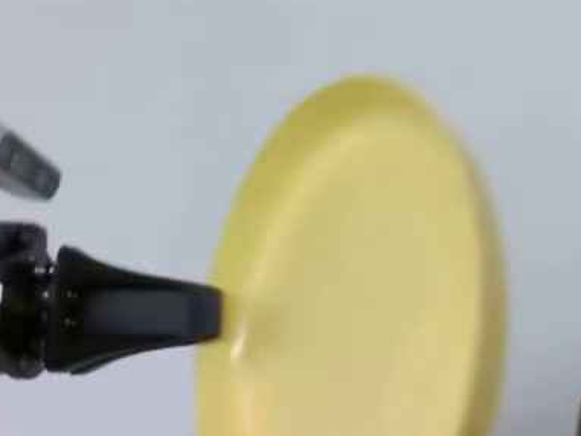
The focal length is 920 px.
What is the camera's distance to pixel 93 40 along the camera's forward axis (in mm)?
656

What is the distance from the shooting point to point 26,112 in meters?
0.686

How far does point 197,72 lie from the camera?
2.062ft

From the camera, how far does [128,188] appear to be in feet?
2.081

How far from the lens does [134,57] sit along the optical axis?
0.645m

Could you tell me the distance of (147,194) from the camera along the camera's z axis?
0.629m

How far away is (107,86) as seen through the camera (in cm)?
65.7

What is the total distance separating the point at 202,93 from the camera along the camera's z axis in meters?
0.626
